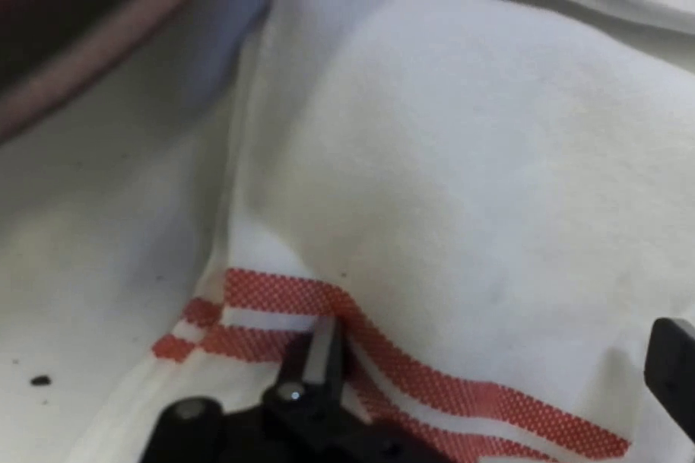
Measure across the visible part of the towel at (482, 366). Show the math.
Actual size ≈ 15.7 cm
Edge pixels: (213, 246), (690, 460)
Size in the image = √((690 - 213)² + (460 - 246)²) = 523 px
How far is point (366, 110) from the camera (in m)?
0.14
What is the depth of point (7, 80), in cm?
9.5
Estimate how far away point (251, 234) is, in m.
0.14
